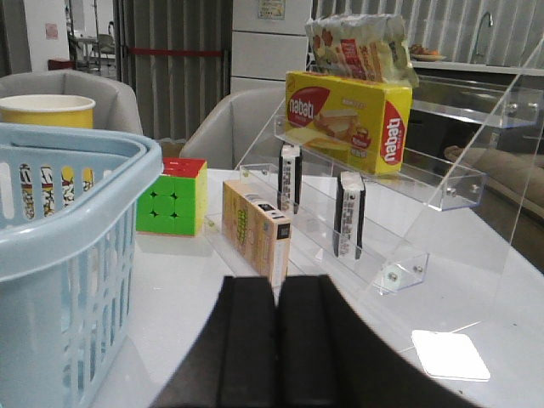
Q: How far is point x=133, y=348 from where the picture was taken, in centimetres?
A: 39.2 cm or so.
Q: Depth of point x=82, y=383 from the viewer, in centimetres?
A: Around 29.7 cm.
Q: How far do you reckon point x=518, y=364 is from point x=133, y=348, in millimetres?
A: Somewhere around 366 mm.
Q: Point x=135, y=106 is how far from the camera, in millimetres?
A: It's roughly 1089 mm from the lens.
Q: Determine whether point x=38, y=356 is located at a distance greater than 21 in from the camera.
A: no
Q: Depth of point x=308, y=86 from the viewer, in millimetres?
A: About 531 mm from the camera.
